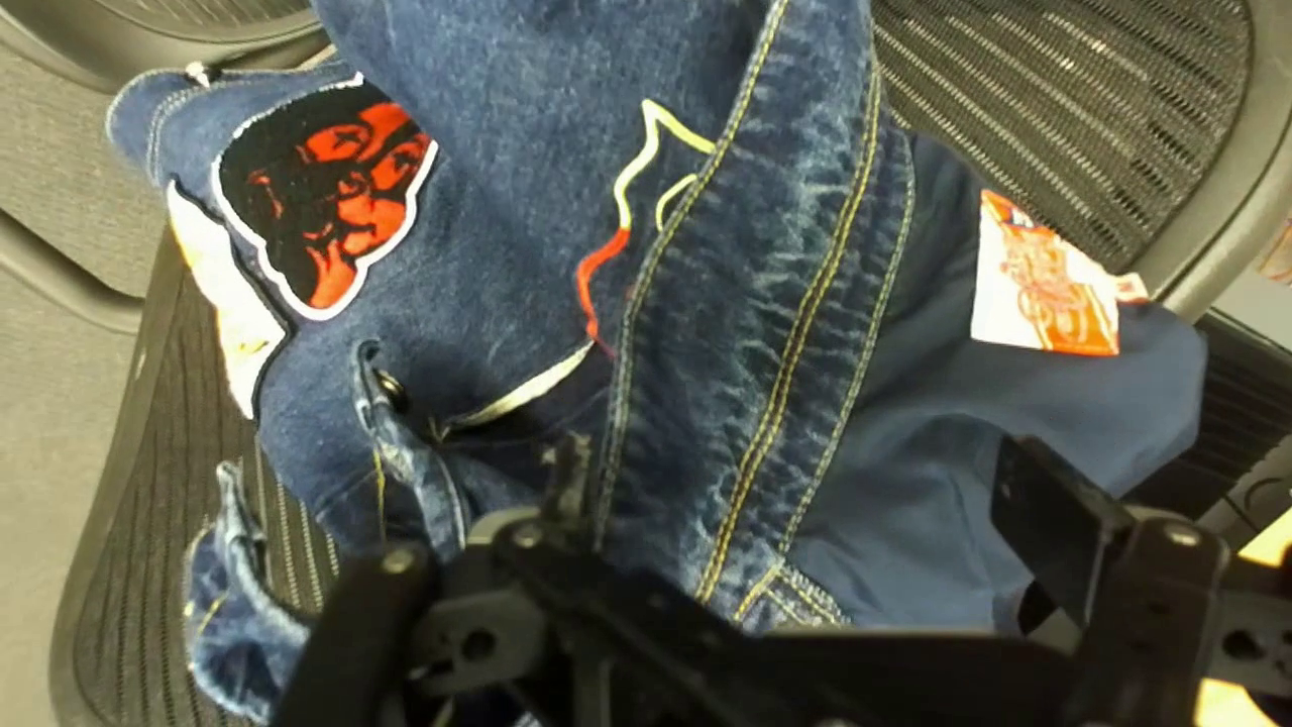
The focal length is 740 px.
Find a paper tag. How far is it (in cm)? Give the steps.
Pixel: (1047, 296)
Opposite edges: (978, 265), (1146, 289)
Size in pixels = √((1146 - 978)² + (289 - 265)²) = 170 px
Actual size ≈ 4.7 cm
Distance = focal length · actual size / size in pixels = 740 · 4.7 / 170 = 20.5 cm
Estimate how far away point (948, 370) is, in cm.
21.1
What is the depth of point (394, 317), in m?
0.281
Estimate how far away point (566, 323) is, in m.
0.264
